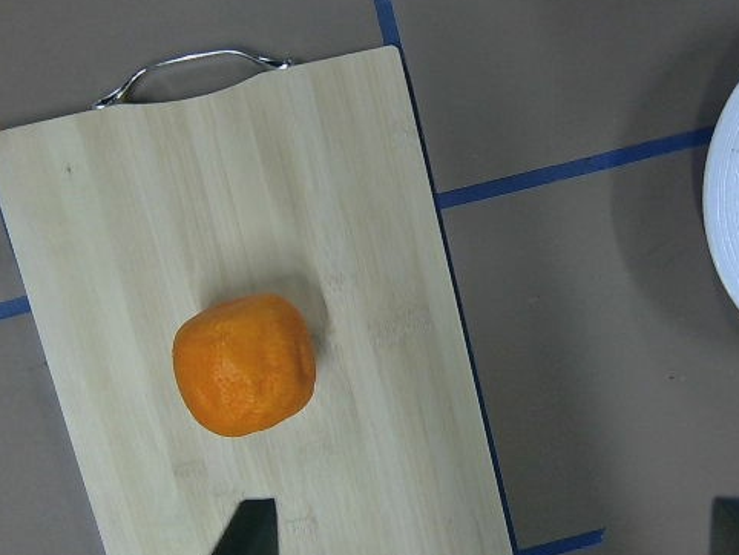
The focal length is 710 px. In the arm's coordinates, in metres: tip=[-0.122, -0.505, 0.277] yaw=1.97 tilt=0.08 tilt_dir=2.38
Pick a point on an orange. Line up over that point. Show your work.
Orange: pixel (246, 364)
Going straight down, the gripper lands at: (422, 321)
Gap right in the image ≈ -0.093 m
Gap up in the image ≈ -0.007 m
Image right, in the arm's axes = (cos(yaw), sin(yaw)) = (cos(1.97), sin(1.97)) = (-0.389, 0.921)
Image up, in the arm's axes = (-sin(yaw), cos(yaw)) = (-0.921, -0.389)
Move = gap right × image right + gap up × image up = -0.093 × (-0.389, 0.921) + (-0.007) × (-0.921, -0.389) = (0.043, -0.083) m
New position = tip + move = (-0.122, -0.505) + (0.043, -0.083) = (-0.079, -0.588) m
Length of the move = √(0.043² + (-0.083)²) = 0.093 m
Already lined up (within 0.02 m)? 0.093 ≥ 0.02, so no
